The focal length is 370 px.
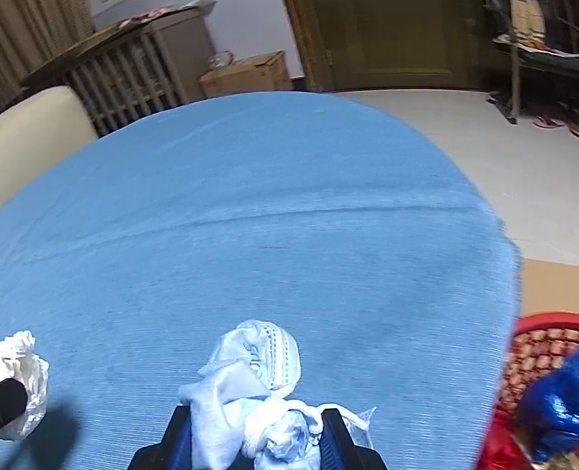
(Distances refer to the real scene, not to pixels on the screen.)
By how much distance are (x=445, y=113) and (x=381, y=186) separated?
6.407 ft

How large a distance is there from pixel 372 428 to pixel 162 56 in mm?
2117

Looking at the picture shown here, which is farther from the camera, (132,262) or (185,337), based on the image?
(132,262)

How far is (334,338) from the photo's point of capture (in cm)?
18.7

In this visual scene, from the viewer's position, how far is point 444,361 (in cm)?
16.1

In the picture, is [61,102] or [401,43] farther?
[401,43]

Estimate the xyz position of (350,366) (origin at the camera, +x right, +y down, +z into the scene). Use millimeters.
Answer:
(31, 64, 171)

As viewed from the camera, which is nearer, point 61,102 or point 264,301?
point 264,301

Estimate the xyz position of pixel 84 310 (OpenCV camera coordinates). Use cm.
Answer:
(-16.2, 5.4, 25.4)

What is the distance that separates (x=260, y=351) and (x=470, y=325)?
0.120 meters

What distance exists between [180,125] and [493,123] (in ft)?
5.994

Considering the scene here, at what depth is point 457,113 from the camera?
190.8 cm

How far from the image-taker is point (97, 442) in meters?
0.161

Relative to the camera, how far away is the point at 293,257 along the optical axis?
246 millimetres

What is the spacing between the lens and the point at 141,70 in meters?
1.845

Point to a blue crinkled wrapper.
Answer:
[574, 394]

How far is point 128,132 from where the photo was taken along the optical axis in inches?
25.49

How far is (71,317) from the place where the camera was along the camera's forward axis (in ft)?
0.829
